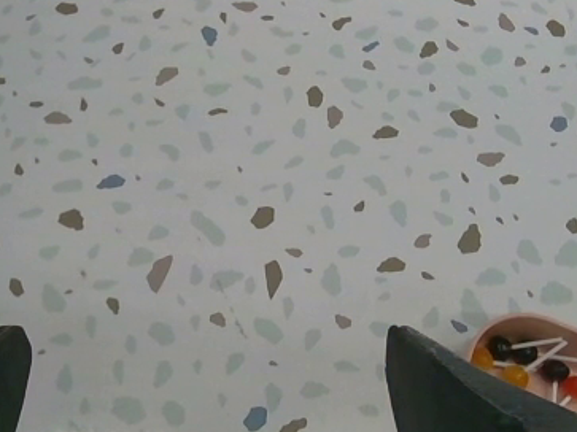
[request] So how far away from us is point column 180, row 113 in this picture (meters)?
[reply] approximately 0.463 metres
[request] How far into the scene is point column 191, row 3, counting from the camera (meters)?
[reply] approximately 0.519 metres
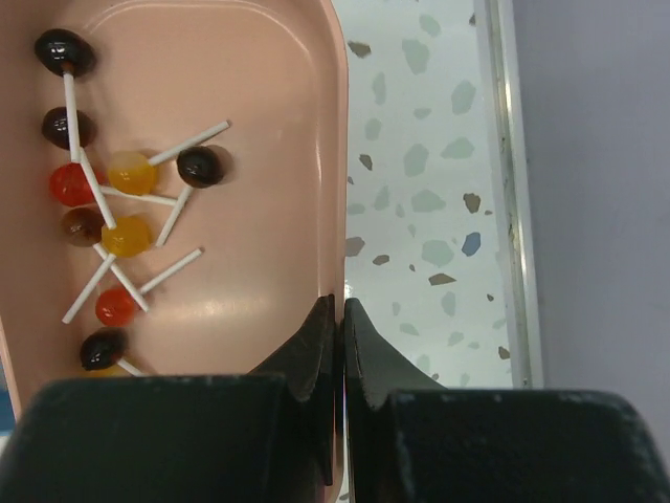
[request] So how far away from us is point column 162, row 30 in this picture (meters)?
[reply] approximately 0.146 metres
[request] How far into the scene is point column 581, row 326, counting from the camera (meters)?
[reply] approximately 0.276 metres
